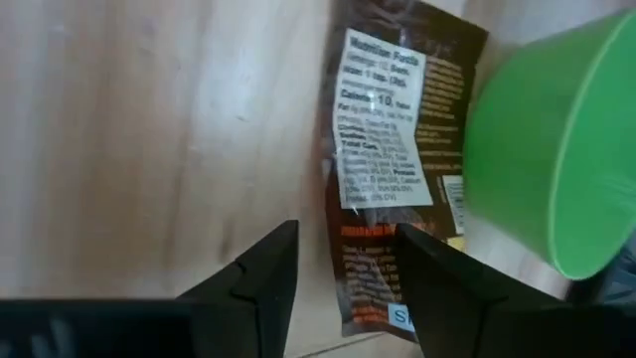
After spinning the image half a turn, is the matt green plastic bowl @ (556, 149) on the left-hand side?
yes
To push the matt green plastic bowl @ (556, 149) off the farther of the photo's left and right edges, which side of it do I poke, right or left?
right
